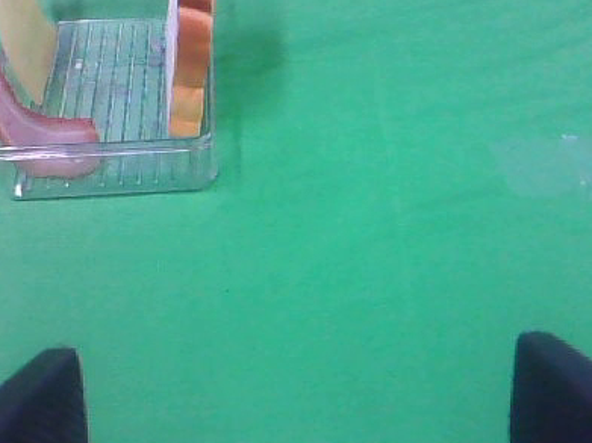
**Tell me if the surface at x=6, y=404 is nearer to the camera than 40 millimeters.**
No

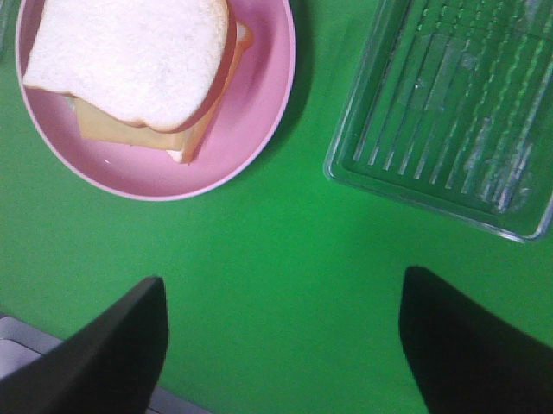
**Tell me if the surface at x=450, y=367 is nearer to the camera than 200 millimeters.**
Yes

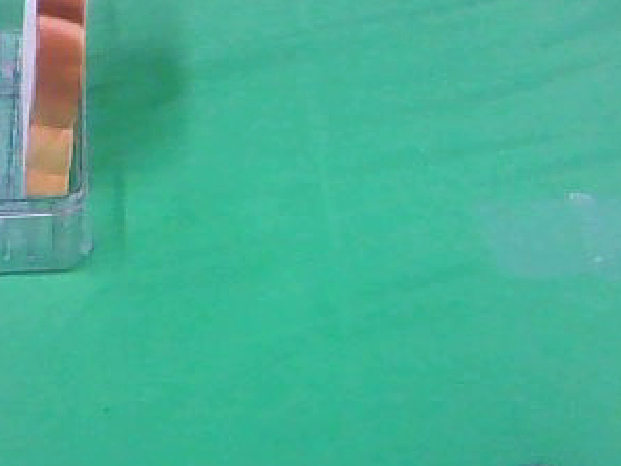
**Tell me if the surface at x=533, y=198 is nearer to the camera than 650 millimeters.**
Yes

